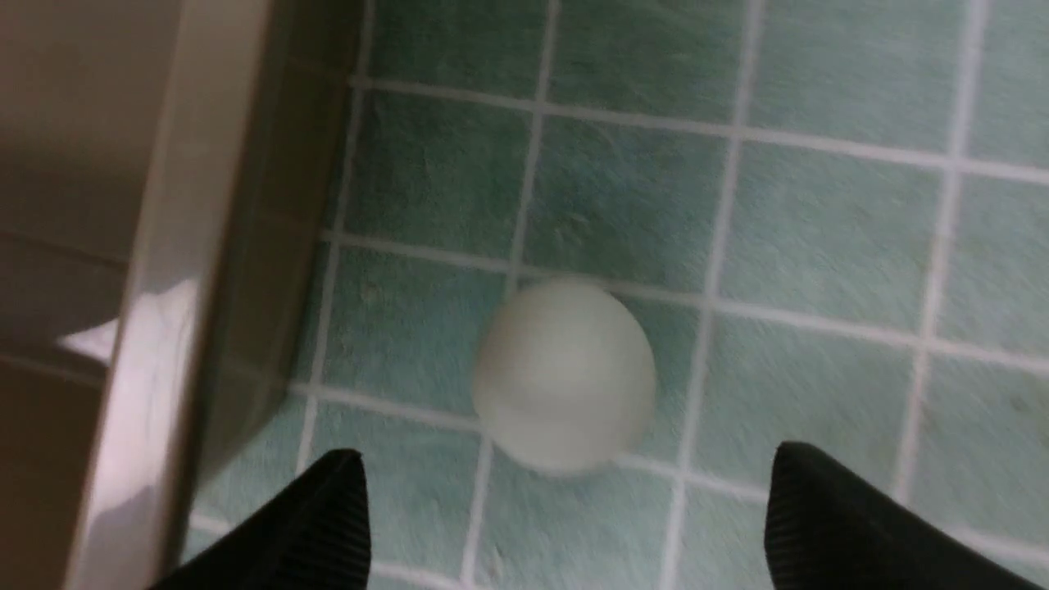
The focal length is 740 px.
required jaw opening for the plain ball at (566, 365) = 39 millimetres
